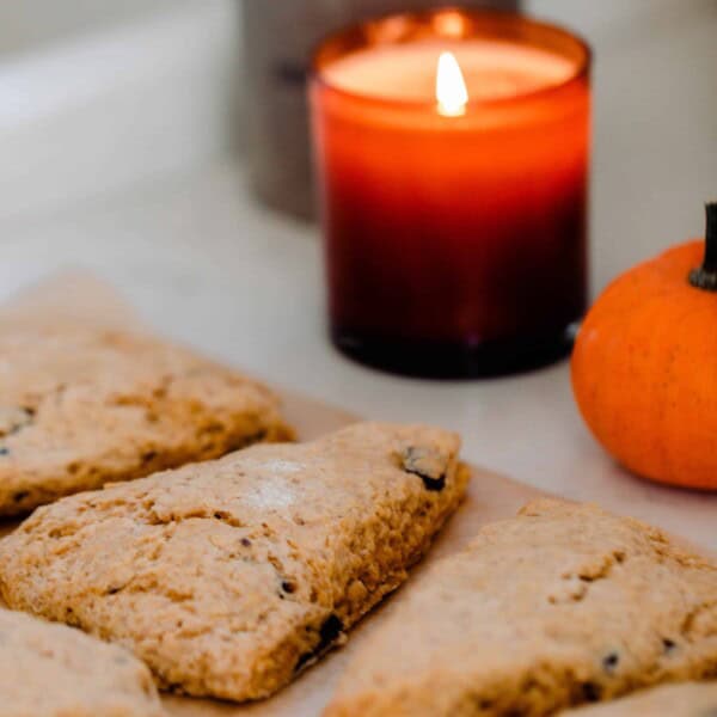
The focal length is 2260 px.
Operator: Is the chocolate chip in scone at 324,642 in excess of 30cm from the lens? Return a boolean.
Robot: true
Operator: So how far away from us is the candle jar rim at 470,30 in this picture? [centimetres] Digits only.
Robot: 67.1
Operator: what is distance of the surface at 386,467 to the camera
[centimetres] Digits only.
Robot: 56.9
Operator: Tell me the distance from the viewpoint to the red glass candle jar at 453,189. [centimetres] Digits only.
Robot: 62.5
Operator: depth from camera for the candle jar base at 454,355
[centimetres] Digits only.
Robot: 64.6
